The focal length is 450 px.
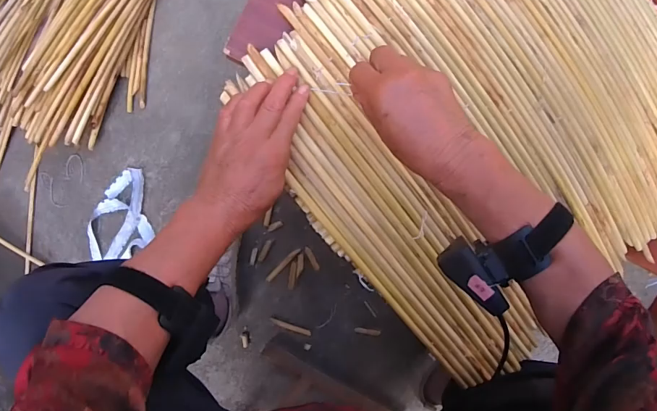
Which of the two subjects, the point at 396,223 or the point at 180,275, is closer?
the point at 180,275

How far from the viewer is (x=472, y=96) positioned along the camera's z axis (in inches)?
17.05

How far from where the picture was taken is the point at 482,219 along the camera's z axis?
0.321m

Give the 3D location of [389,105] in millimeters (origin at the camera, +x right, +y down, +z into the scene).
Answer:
(46, -73, 325)

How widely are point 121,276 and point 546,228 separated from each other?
31.4 centimetres

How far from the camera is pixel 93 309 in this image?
0.909ft

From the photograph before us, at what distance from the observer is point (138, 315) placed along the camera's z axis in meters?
0.288

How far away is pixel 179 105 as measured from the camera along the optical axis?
62.9 cm

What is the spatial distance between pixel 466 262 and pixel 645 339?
16.1cm

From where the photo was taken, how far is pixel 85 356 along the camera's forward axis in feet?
0.798

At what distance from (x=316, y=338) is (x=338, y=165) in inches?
14.99

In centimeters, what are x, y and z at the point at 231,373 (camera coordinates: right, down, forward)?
(-16.4, 30.3, 74.1)

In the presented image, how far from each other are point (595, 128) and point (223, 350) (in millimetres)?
653

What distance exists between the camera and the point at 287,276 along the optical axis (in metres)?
0.694

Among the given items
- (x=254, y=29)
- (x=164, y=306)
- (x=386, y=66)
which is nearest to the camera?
(x=164, y=306)

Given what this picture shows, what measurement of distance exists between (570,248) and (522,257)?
38mm

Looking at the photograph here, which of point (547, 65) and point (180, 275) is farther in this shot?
point (547, 65)

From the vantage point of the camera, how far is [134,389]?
0.858 feet

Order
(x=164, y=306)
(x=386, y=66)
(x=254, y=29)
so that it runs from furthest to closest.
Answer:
(x=254, y=29) → (x=386, y=66) → (x=164, y=306)

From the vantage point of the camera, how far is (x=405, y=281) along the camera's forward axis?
0.469 m

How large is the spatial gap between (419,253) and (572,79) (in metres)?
0.256

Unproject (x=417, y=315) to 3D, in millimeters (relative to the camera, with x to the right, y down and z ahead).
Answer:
(99, 125, 482)
